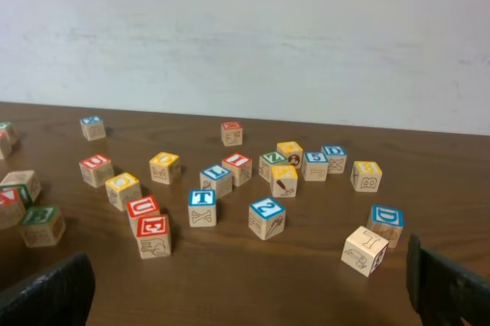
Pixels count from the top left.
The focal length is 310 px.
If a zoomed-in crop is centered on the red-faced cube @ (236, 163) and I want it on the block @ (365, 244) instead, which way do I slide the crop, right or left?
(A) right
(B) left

(A)

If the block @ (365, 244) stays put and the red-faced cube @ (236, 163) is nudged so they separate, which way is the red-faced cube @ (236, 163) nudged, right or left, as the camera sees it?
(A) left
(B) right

(A)

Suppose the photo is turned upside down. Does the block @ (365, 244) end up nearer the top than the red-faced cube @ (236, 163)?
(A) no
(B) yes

(B)

